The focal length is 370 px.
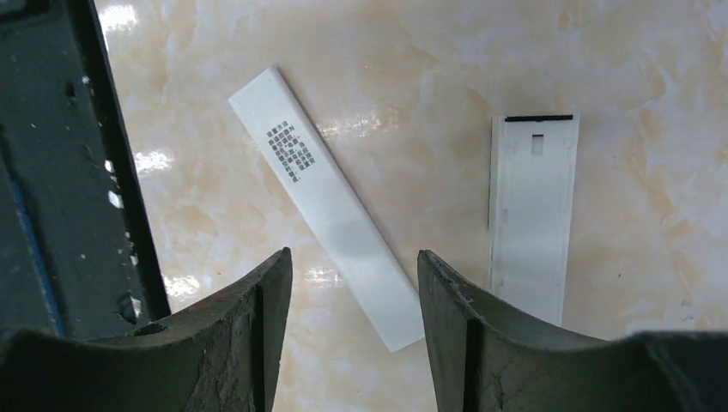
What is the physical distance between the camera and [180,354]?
5.7cm

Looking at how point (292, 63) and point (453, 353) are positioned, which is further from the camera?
point (292, 63)

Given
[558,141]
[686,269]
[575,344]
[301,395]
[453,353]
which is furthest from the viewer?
[301,395]

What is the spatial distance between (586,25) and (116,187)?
24.0 cm

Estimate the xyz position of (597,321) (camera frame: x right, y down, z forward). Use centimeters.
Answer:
(11.1, 5.4, 17.5)

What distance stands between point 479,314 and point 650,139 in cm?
12.9

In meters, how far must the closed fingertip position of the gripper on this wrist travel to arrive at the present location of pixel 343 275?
0.045

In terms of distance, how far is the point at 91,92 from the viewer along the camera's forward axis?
7.50 inches

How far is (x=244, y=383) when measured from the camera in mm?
88

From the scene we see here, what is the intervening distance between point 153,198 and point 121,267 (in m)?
0.047

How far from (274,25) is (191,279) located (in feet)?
0.462

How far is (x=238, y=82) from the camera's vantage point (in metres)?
0.179

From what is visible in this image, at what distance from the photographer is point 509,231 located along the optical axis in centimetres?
15.0

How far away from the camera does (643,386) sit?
3.6 centimetres

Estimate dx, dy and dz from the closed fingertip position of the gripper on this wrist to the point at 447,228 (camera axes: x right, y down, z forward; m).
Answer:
(0.044, -0.011, 0.028)

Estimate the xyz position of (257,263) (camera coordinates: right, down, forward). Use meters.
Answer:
(-0.057, 0.029, 0.198)

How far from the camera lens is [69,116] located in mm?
195

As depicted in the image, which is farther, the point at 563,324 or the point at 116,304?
the point at 116,304

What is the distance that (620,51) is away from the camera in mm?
150

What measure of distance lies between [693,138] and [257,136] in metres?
0.191

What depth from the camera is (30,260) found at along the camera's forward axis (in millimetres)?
213

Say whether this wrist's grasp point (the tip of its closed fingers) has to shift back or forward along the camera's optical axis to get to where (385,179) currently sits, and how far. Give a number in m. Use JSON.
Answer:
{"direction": "forward", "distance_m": 0.028}

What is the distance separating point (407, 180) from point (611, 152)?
0.291 feet

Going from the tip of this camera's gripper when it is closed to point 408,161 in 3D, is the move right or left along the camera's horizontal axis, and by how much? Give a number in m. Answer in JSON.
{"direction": "right", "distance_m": 0.024}

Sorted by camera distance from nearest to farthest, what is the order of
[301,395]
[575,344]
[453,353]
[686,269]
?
[575,344] < [453,353] < [686,269] < [301,395]

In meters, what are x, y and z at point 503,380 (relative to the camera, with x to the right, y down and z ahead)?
(0.023, 0.029, 0.062)

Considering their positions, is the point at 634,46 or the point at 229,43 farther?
the point at 229,43
